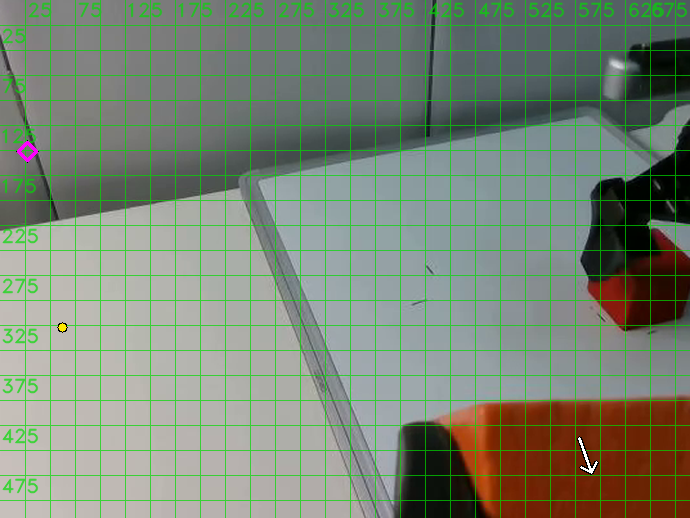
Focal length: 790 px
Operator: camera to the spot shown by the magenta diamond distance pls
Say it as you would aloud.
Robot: seven hundred thirty-nine millimetres
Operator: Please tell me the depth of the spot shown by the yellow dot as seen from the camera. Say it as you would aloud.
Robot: six hundred twenty-two millimetres
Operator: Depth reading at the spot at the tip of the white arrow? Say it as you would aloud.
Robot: one hundred eight millimetres
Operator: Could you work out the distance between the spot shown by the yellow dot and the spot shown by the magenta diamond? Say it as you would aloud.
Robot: two hundred nine millimetres
